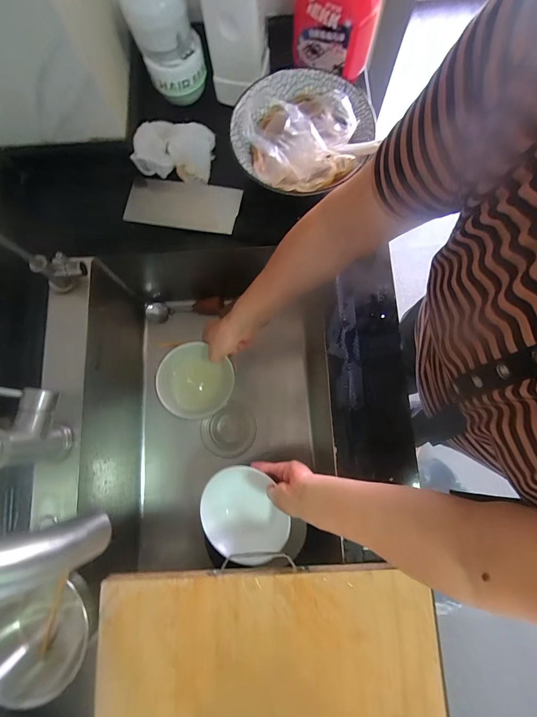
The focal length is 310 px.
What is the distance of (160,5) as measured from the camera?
0.410 meters

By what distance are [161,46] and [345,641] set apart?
0.811 m

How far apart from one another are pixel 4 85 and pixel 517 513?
719mm

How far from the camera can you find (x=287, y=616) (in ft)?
1.201

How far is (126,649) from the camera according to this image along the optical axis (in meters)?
0.365

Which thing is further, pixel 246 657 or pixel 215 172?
pixel 215 172

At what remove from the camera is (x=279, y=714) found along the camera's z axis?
0.353m

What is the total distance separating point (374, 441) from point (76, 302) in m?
0.493

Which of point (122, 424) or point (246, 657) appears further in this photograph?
point (122, 424)

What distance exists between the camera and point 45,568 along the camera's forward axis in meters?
0.137

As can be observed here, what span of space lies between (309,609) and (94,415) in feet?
1.726

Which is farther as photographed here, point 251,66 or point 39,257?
point 251,66

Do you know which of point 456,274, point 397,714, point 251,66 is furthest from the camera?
point 251,66

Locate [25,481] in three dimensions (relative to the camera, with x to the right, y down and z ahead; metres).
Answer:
(-0.334, 0.169, 0.429)

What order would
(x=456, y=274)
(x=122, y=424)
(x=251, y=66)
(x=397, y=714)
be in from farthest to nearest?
(x=122, y=424)
(x=251, y=66)
(x=397, y=714)
(x=456, y=274)

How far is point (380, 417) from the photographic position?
428 millimetres

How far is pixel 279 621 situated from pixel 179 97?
74.5 cm

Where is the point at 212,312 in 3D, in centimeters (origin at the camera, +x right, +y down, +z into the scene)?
(-11.5, -9.4, 64.1)

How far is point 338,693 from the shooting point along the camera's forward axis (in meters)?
0.353

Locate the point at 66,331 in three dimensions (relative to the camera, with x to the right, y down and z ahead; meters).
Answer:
(-0.318, -0.042, 0.491)

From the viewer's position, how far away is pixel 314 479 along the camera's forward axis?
393 millimetres

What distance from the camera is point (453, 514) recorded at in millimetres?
279

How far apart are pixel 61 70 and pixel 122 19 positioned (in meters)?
0.115
